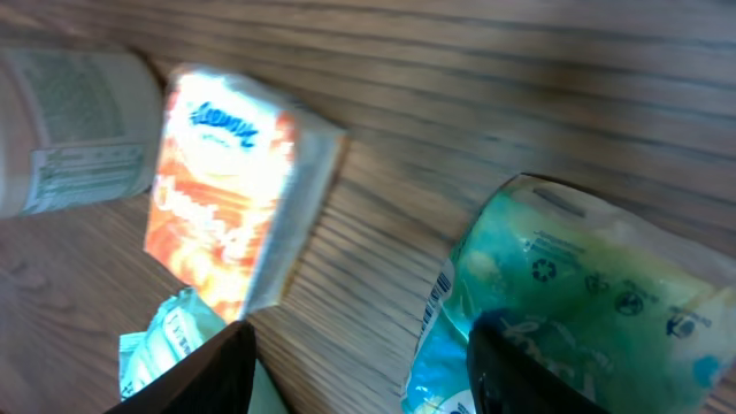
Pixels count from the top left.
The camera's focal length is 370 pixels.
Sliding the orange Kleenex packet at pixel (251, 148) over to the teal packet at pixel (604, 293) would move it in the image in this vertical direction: down.
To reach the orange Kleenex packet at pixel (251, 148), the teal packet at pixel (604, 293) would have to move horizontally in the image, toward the left.
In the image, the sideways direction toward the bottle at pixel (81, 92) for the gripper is left.
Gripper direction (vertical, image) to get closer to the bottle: up.
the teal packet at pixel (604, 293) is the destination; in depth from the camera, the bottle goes closer
